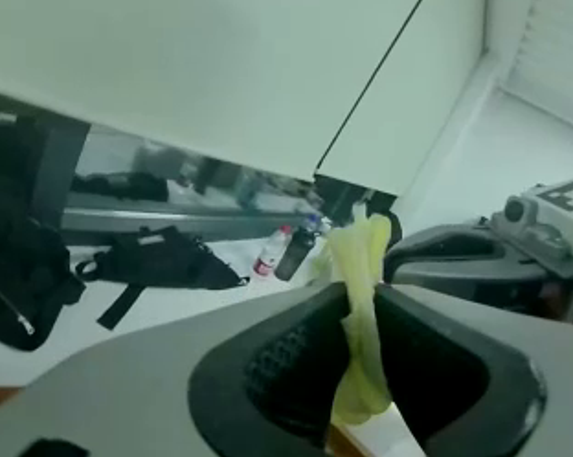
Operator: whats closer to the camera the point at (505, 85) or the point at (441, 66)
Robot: The point at (441, 66)
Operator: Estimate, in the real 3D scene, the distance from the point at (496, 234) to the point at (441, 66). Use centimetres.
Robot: Around 180.2 cm
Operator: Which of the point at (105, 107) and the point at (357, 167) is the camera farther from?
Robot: The point at (357, 167)
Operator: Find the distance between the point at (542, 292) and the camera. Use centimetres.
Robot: Around 13.2 cm
